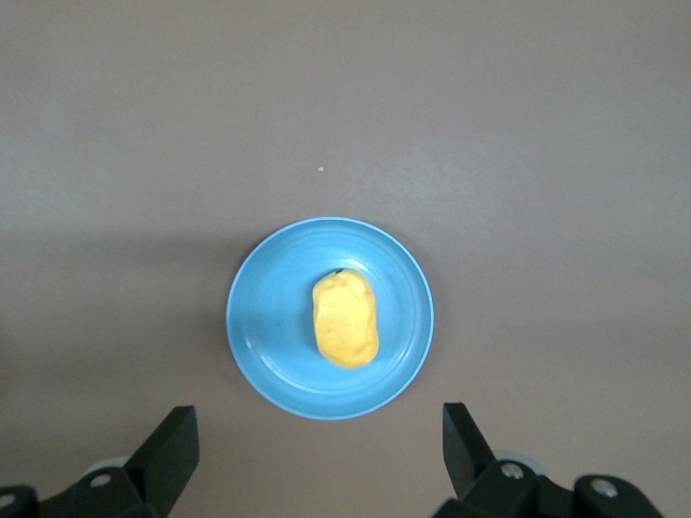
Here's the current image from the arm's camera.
Estimate how far from the lens the potato is. Measure in centimetres. Return JSON. -> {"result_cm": 37}
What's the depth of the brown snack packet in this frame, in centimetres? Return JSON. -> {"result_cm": null}
